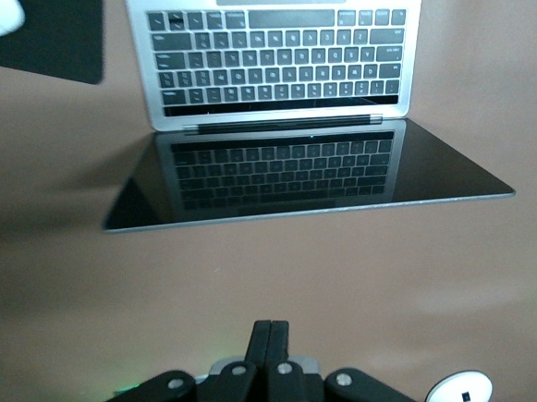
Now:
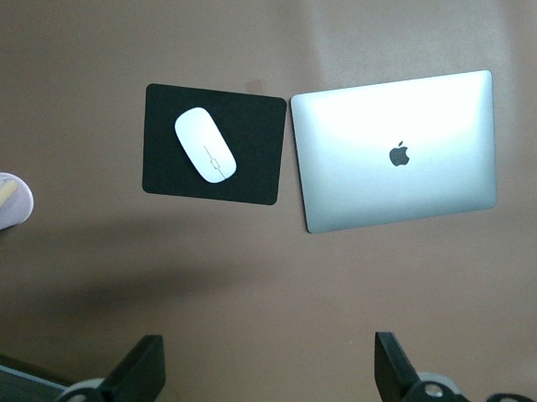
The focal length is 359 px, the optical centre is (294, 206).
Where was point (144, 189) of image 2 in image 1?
out of view
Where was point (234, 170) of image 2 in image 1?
[21, 20]
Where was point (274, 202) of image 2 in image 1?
[98, 81]
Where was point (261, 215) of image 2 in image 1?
[80, 99]
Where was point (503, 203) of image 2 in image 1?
[417, 112]
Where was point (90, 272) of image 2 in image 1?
out of view
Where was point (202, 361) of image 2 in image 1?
[22, 288]
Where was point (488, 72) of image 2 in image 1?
out of view
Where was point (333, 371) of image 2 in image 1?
[196, 299]
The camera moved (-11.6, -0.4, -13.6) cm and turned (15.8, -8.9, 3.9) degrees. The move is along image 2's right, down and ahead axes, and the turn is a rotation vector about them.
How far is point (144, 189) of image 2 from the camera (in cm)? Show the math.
Match in image 1: out of view, so can't triangulate
Depth ≈ 54.2 cm
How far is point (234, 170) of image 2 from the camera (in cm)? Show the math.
Match in image 1: (21, 20)
Lens distortion: small
Corrected for the turn = (21, 20) rotated by (-15.8, 8.9, -3.9) degrees = (111, 157)
Disparity in x = 111 − 234 = -123 px
Pixels from centre = 111 − 294 = -183 px
Depth = (focal length × move right − pixels from centre × move ahead) / disparity = (359 × (-11.6) − (-183) × (-13.6)) / (-123) = (-4164.4 − 2488.8) / (-123) = -6653.2 / (-123) = 54.1 cm
